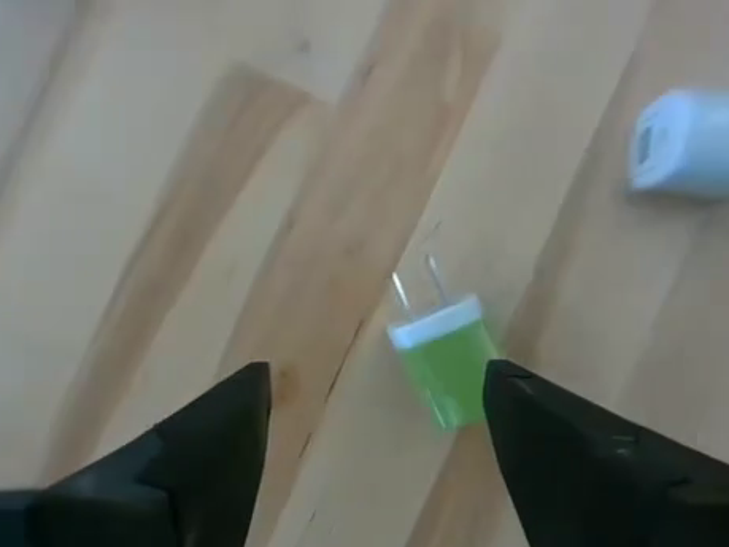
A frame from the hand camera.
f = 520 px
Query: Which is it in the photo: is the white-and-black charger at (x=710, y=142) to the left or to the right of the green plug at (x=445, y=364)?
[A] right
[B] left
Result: A
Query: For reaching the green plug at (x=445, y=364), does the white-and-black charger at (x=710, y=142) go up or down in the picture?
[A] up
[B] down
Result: B
